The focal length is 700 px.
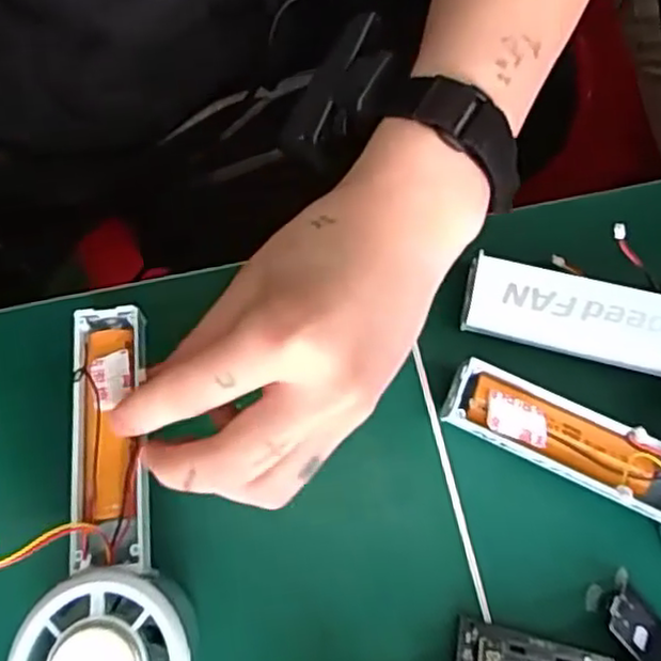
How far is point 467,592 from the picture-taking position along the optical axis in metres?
0.315

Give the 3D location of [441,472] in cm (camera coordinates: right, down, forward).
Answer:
(4.4, 5.5, 32.0)

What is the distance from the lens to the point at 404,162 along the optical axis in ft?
0.880

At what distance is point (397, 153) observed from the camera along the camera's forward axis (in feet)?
0.891

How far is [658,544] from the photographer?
1.076 ft

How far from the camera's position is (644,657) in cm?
30.7

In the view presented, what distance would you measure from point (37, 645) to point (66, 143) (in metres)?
0.248

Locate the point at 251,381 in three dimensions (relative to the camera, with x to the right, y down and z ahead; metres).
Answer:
(-0.028, 0.014, 0.237)

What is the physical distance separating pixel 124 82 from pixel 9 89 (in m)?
0.066

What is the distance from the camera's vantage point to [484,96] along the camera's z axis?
0.270 metres

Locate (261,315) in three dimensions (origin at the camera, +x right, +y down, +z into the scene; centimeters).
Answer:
(-2.4, -0.8, 23.5)

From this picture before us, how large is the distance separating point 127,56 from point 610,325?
10.41 inches

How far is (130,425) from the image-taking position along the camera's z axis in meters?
0.258

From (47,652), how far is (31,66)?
273mm

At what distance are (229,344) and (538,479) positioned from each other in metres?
0.161

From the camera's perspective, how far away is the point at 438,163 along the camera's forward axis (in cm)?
27.3

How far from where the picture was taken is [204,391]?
240 mm
